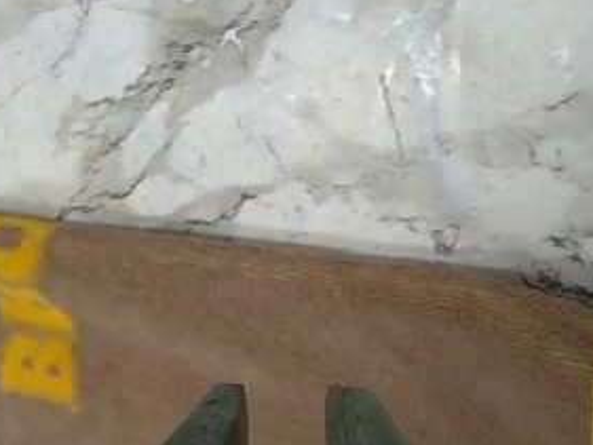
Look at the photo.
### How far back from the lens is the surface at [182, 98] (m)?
0.27 metres.

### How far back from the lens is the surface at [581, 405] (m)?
0.21 metres.

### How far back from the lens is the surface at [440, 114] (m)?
0.23 metres.

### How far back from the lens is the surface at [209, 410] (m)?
0.13 metres.

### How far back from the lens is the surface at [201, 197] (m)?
0.28 metres.

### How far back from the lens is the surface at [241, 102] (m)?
0.26 metres.

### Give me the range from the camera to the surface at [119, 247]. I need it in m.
0.29 metres.

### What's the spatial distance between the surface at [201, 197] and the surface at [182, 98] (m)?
0.03 metres.

